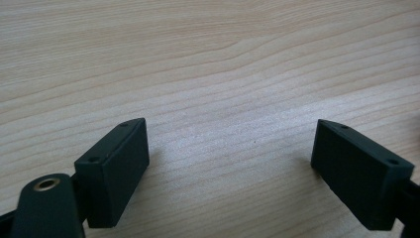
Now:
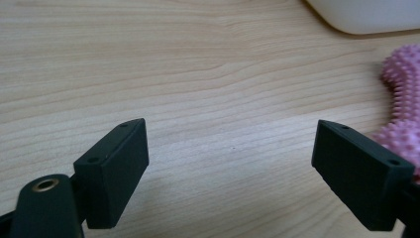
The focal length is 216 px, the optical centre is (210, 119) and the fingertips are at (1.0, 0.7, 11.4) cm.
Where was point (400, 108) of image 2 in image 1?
out of view
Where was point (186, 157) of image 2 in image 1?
[198, 154]
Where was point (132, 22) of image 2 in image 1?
[133, 2]
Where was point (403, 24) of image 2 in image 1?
out of view
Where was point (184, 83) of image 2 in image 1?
[193, 67]
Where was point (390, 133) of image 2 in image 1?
out of view
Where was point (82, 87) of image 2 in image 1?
[80, 80]
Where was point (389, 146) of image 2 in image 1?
out of view
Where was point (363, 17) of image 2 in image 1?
out of view
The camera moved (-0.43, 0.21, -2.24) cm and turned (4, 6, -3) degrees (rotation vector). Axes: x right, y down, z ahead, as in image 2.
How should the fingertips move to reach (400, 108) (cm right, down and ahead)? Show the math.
In image 1: out of view, so can't triangulate
Estimated depth ≈ 14.8 cm
Right of the camera ≈ 13.2 cm
Down from the camera ≈ -0.7 cm
Offset = (right, down, depth) - fingertips = (13.2, -0.7, 14.8) - (1.0, 0.7, 11.4) = (12.2, -1.4, 3.4) cm
Between the fingers? no
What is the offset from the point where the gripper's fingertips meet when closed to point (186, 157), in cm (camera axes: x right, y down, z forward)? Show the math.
In image 1: (198, 154)
Lens distortion: small
Corrected for the turn = (198, 154) rotated by (-4, -6, 3) degrees = (172, 169)
Parallax in x = 172 - 186 = -14 px
Pixels from centre = 172 - 210 = -38 px
Depth = (focal length × move right - pixels from centre × move ahead) / parallax = (216 × (-0.43) - (-38) × (-2.24)) / (-14) = (-92.88 - 85.12) / (-14) = -178 / (-14) = 12.7 cm
Right of the camera = (x - centre x) × depth / focal length = (186 - 210) × 12.7 / 216 = -1.4 cm
Down from the camera = (y - centre y) × depth / focal length = (157 - 119) × 12.7 / 216 = 2.2 cm
Offset = (right, down, depth) - fingertips = (-1.4, 2.2, 12.7) - (1.0, 0.7, 11.4) = (-2.4, 1.5, 1.3) cm
Between the fingers? no
